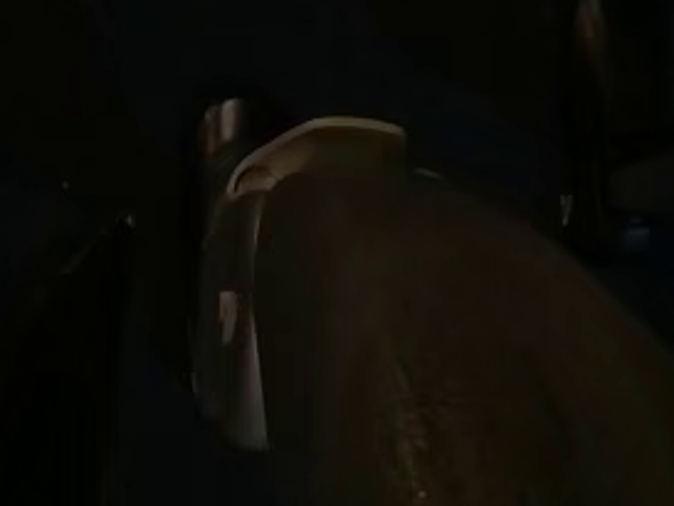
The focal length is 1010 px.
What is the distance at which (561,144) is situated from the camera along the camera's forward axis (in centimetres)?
66.0

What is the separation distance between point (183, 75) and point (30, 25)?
9.4 centimetres

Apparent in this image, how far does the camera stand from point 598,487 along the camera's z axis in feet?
0.376

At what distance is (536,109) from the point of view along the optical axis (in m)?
0.652

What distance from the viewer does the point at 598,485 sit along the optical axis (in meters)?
0.115

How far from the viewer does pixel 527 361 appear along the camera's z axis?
0.437 feet

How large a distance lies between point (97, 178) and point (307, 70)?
146mm

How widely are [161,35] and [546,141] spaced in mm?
258

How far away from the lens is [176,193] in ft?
2.082

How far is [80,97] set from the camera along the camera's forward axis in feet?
2.001

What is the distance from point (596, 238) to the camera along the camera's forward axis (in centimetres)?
64.9

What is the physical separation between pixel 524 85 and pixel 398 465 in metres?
0.552

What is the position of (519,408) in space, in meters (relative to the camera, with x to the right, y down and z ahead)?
(0.022, 0.019, 0.125)

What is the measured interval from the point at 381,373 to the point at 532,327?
0.072 ft

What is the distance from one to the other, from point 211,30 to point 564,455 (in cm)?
52.7

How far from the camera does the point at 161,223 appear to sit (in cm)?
63.8

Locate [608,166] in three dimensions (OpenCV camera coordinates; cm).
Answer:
(17.2, -5.5, 62.8)

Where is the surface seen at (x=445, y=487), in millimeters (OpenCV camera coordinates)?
(13, 27, 118)
